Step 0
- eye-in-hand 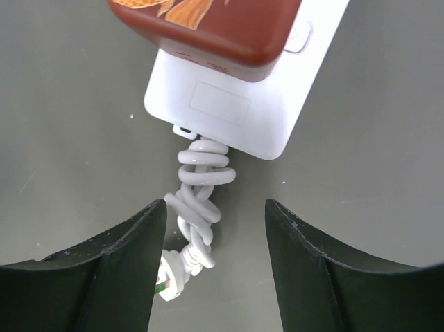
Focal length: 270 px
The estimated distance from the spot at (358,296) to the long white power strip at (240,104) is 0.11 m.
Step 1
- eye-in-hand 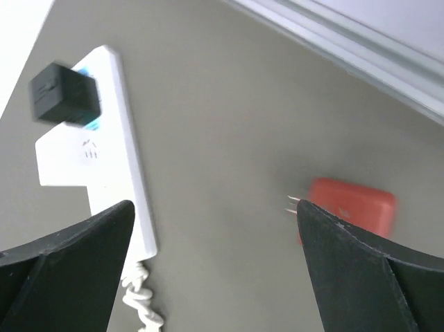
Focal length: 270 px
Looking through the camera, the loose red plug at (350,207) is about 0.20 m away.
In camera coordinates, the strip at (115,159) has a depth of 0.35 m.
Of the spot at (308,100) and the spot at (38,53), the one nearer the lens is the spot at (308,100).
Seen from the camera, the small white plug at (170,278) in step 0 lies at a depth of 0.17 m.
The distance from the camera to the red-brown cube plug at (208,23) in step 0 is 0.08 m.
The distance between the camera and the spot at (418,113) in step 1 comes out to 0.23 m.
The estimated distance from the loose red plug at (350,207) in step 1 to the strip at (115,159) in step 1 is 0.28 m.
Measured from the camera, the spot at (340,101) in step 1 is 0.26 m away.
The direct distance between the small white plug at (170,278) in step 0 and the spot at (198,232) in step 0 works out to 0.04 m.
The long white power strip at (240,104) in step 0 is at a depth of 0.14 m.
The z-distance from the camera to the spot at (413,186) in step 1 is 0.23 m.
